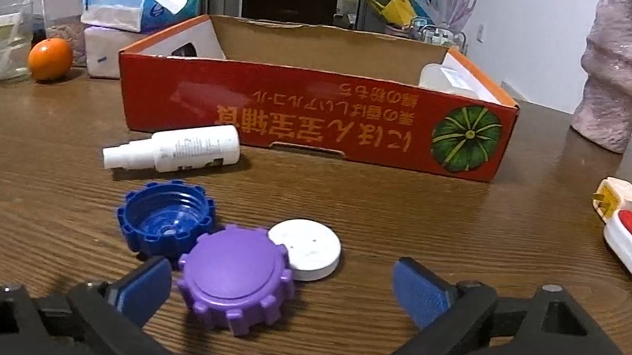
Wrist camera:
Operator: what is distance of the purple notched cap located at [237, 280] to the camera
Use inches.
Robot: 6.2 in.
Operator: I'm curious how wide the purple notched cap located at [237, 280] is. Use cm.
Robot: 5.1 cm.
